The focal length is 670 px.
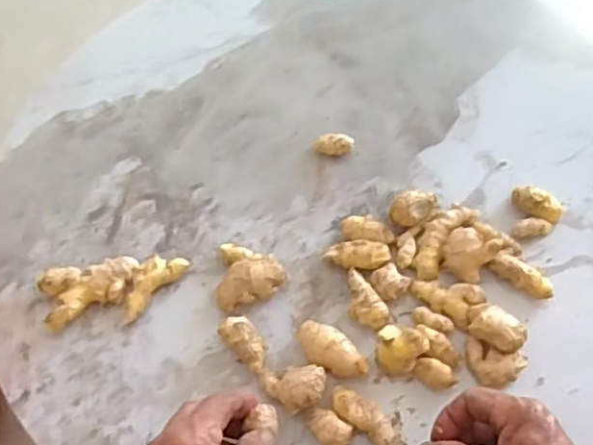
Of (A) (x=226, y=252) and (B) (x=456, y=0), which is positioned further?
(B) (x=456, y=0)

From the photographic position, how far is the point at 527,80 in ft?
2.017

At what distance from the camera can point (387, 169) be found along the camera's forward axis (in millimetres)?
584

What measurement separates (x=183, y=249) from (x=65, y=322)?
4.10 inches

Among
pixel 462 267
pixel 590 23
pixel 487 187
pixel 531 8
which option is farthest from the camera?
pixel 590 23

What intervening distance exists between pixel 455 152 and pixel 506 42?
0.140m

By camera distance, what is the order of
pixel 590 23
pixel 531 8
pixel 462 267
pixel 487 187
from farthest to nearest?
1. pixel 590 23
2. pixel 531 8
3. pixel 487 187
4. pixel 462 267

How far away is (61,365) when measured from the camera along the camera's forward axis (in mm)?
537

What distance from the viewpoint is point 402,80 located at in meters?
0.633

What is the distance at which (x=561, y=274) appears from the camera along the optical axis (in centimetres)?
51.7

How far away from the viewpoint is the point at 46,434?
1.671 ft

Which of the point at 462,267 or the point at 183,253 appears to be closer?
the point at 462,267

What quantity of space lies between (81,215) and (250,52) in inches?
8.71

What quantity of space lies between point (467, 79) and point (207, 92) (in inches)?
9.52

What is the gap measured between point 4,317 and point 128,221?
122 millimetres

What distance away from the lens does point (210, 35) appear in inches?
27.24

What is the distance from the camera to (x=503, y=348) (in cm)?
46.8

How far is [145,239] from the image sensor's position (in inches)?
22.74

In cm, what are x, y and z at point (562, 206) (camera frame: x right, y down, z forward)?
(22.3, -1.4, 54.5)

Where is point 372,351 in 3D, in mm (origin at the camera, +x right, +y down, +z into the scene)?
(59, 99, 508)

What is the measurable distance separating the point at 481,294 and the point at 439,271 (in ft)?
0.134

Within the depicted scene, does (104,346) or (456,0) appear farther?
(456,0)

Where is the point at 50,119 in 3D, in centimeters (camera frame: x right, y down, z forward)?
(-22.0, -9.2, 65.2)
